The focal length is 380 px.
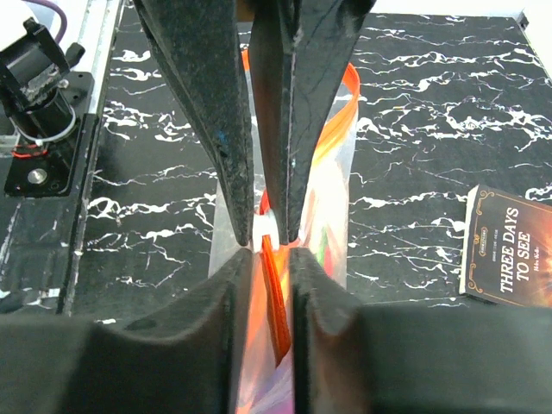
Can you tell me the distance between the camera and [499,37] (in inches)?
25.56

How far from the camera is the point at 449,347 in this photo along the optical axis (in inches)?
1.24

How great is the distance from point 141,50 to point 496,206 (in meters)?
0.542

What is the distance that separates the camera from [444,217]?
46.3 cm

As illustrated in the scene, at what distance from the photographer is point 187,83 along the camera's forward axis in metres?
0.086

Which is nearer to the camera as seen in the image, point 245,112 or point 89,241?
point 245,112

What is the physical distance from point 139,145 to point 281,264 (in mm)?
407

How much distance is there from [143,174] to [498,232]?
0.440 m

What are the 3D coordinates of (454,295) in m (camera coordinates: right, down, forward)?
(0.204, 0.101, 0.415)

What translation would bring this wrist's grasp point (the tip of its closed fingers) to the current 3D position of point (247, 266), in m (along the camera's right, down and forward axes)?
(-0.007, 0.000, -0.029)

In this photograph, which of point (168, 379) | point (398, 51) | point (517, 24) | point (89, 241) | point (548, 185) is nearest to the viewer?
point (168, 379)

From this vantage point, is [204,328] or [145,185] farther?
[145,185]

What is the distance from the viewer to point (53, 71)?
393 millimetres

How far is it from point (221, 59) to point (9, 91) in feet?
1.264

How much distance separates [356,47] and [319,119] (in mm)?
571

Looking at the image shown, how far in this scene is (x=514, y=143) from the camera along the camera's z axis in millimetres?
532

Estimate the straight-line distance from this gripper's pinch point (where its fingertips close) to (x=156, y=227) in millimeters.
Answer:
312

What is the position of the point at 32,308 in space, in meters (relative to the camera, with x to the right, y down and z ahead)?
(-0.245, 0.102, 0.382)

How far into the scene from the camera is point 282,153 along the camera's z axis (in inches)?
4.20

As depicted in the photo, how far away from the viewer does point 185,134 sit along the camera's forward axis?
498 millimetres

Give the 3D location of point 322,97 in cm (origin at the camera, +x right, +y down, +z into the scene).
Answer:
(1.2, -2.8, 9.7)

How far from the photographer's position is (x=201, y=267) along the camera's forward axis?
16.20 inches

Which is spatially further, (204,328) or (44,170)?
(44,170)

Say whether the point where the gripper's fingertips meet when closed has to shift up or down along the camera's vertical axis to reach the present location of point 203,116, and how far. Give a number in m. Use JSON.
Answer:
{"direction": "up", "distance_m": 0.041}

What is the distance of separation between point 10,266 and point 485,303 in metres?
0.519

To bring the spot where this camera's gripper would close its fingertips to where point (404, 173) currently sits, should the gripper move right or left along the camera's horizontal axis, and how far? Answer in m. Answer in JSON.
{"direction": "right", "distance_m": 0.173}

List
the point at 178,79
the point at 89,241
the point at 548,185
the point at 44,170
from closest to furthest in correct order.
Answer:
the point at 178,79, the point at 89,241, the point at 44,170, the point at 548,185
